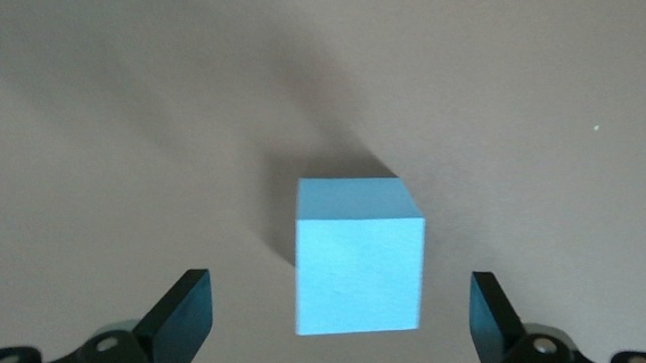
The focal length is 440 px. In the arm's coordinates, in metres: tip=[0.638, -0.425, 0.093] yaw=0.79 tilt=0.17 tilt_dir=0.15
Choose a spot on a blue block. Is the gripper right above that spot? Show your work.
Blue block: at (359, 253)
Where the gripper would land: (333, 250)
Offset right in the picture ≈ 0.012 m
Offset up in the picture ≈ -0.002 m
Picture right, in the arm's axes = (cos(yaw), sin(yaw)) = (cos(0.79), sin(0.79)) = (0.704, 0.710)
Picture up, in the arm's axes = (-sin(yaw), cos(yaw)) = (-0.710, 0.704)
Move = offset right × picture right + offset up × picture up = 0.012 × (0.704, 0.710) + (-0.002) × (-0.710, 0.704) = (0.010, 0.007) m
New position = tip + move = (0.638, -0.425) + (0.010, 0.007) = (0.648, -0.418) m
Distance to move = √(0.010² + 0.007²) = 0.012 m
Lined up (within 0.02 m)? 0.012 < 0.02, so yes
